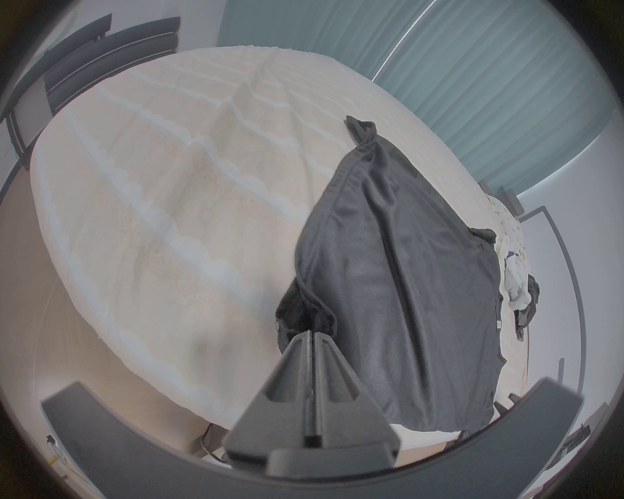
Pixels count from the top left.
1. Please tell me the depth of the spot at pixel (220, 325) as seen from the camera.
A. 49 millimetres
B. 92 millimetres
B. 92 millimetres
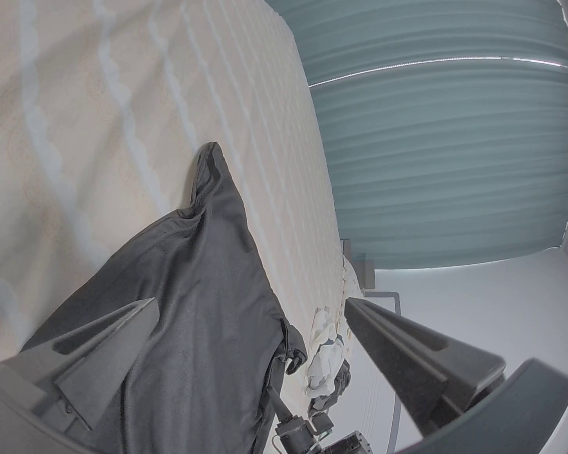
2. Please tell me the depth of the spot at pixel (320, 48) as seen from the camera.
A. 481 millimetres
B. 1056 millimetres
B. 1056 millimetres
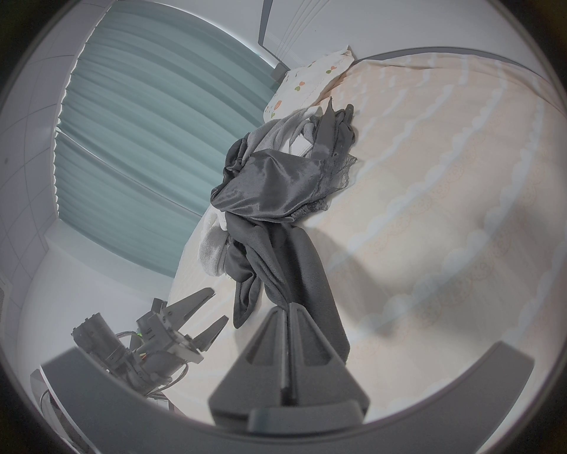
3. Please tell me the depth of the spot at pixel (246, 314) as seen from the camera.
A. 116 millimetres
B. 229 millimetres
B. 229 millimetres
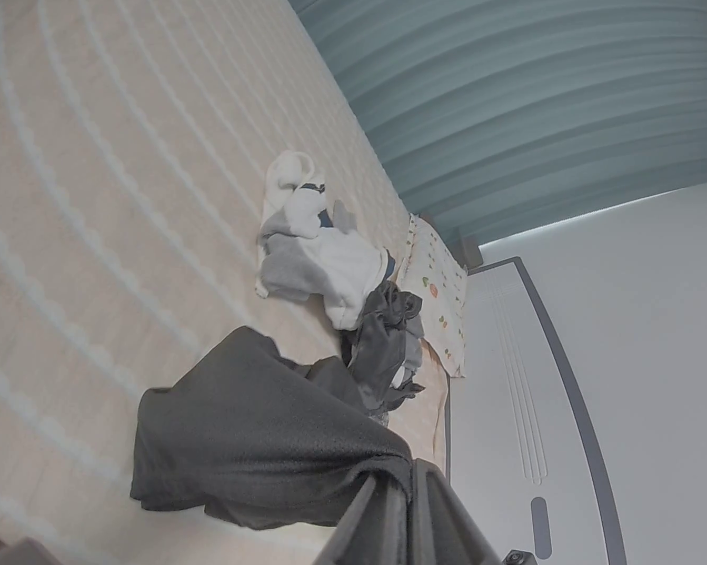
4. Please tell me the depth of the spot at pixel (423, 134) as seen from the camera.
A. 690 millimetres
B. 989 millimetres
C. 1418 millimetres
C. 1418 millimetres
